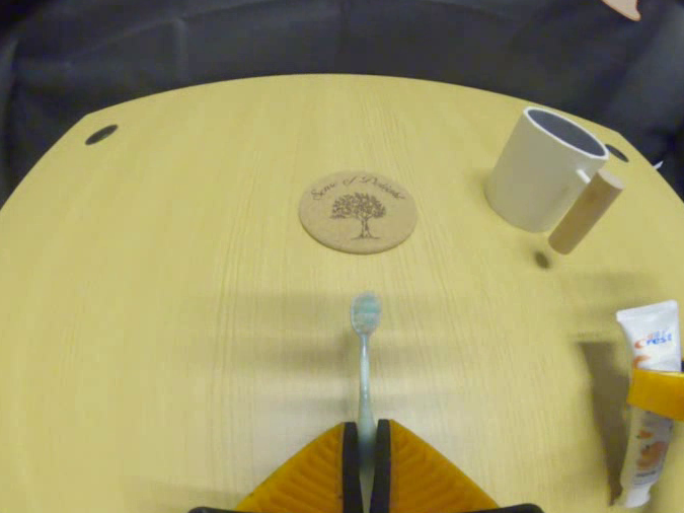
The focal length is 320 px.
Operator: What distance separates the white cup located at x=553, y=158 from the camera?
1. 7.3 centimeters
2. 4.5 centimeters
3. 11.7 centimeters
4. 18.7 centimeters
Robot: 4
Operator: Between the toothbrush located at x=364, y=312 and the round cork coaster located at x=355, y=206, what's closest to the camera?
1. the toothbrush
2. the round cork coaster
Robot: 1
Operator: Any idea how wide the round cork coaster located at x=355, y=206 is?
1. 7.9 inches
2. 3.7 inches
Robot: 2
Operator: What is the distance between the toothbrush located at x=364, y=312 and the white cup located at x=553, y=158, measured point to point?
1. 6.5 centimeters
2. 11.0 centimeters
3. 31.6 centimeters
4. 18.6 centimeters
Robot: 4
